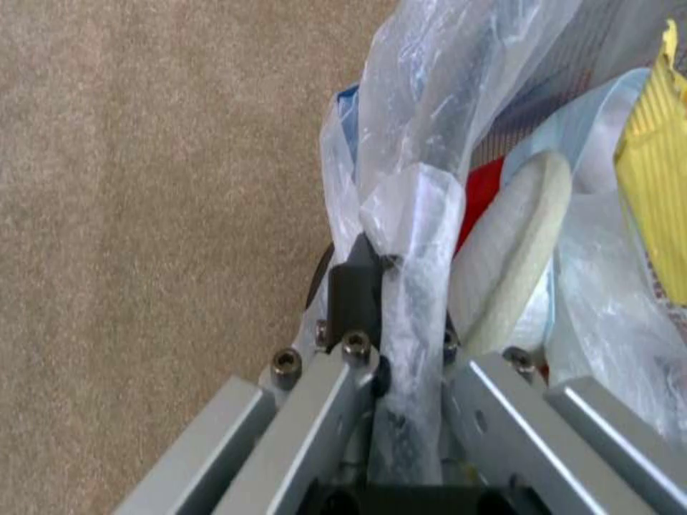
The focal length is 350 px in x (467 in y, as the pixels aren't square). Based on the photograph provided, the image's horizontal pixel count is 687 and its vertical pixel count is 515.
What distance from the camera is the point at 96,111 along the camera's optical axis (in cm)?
39.3

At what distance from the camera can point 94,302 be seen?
1.179 feet

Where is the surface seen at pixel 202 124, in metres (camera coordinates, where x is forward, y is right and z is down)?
(0.420, -0.168, -0.123)

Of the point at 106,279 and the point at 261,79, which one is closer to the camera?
the point at 106,279

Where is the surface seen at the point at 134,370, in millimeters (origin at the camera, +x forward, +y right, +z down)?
(356, -214, 85)

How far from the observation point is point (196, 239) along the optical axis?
15.54 inches

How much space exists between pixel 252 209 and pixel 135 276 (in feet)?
0.45

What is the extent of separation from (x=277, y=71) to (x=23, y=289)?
0.33 m

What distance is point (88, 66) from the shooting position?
39.9 centimetres

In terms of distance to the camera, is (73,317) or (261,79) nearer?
(73,317)

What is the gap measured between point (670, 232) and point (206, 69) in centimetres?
45.7

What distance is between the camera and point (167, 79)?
419 millimetres

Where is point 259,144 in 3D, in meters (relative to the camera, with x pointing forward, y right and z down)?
(0.432, -0.102, -0.108)

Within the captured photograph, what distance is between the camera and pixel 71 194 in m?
0.37

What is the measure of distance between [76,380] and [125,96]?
241mm

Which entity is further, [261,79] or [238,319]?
[261,79]

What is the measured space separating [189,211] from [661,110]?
1.313 feet

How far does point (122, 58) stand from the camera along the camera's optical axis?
0.41 m

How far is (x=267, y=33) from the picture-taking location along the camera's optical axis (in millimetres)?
460

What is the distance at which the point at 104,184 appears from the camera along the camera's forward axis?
382 millimetres

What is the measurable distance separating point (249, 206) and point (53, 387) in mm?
236
